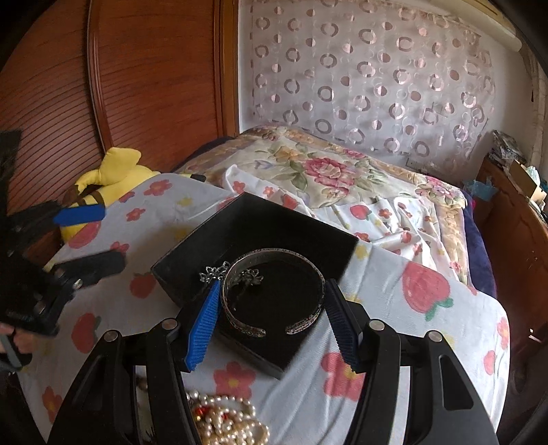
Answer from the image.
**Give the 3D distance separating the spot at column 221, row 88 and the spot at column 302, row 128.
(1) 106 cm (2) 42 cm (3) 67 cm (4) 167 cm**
(1) 106 cm

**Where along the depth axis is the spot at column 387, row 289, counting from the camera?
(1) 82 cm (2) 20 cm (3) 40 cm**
(2) 20 cm

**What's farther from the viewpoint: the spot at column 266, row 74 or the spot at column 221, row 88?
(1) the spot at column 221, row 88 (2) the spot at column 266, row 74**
(2) the spot at column 266, row 74

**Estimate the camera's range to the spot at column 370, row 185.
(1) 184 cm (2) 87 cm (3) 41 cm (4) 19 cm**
(2) 87 cm

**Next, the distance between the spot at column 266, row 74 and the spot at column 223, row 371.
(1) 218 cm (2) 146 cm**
(1) 218 cm

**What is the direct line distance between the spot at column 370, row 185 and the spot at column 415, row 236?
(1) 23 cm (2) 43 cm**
(2) 43 cm

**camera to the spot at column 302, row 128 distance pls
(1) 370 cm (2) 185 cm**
(2) 185 cm

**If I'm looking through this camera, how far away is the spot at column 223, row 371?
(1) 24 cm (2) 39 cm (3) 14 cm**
(3) 14 cm

